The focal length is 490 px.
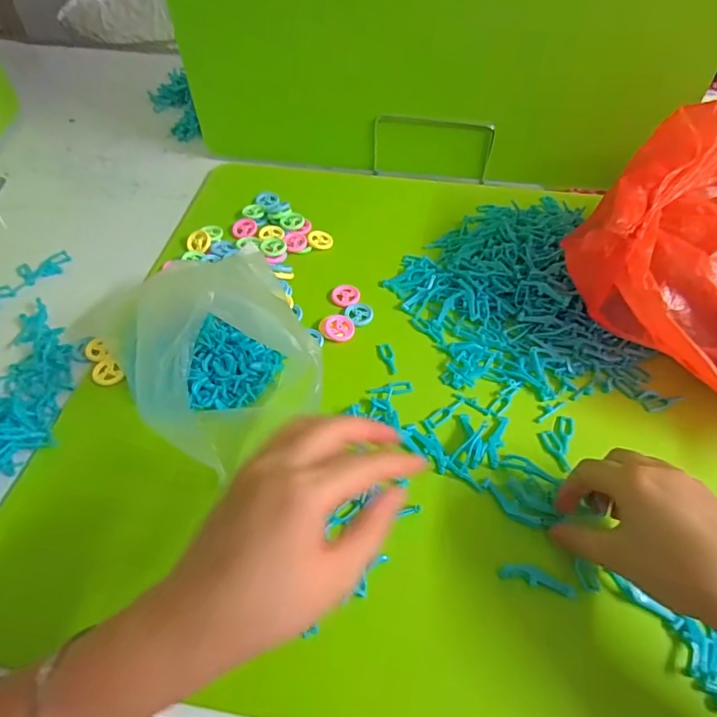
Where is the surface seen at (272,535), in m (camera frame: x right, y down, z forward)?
(-0.038, 0.078, 0.217)

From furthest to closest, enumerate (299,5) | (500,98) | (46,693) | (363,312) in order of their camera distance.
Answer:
1. (500,98)
2. (299,5)
3. (363,312)
4. (46,693)

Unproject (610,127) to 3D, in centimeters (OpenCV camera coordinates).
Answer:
(36.3, -33.3, 71.0)

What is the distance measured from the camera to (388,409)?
1.405ft

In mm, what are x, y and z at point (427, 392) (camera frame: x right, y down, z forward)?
(62, 31, 446)

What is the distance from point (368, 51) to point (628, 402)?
55.9 centimetres

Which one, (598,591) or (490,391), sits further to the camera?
(490,391)

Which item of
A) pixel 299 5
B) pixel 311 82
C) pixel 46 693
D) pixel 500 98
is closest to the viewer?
pixel 46 693

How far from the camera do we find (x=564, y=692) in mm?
313

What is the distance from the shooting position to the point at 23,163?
645 millimetres

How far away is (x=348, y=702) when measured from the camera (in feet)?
1.016

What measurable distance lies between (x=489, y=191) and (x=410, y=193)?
101 mm

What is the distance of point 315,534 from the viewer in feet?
0.748

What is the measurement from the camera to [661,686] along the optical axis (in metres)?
0.308

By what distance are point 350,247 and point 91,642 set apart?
1.438 feet

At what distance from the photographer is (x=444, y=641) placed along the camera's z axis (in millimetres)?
331

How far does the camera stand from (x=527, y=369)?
1.492 ft

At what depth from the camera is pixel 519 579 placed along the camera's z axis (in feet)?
1.148

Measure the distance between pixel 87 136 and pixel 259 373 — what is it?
485 mm

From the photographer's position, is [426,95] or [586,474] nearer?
[586,474]

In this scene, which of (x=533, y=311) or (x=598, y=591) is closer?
(x=598, y=591)

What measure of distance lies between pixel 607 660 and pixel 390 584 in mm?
145

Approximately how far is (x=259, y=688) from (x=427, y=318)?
33.8 cm
